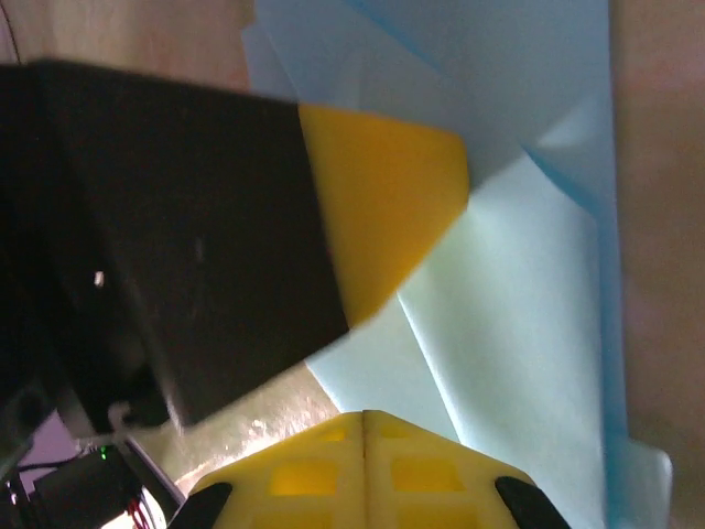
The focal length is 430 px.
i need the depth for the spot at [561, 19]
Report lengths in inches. 2.8 inches
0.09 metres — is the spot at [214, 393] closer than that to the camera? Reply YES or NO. YES
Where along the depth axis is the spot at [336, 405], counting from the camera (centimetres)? 14.3 centimetres
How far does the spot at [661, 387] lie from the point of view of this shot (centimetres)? 7.4 centimetres
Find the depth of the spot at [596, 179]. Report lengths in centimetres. 7.3 centimetres
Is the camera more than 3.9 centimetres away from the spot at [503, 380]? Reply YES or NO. YES
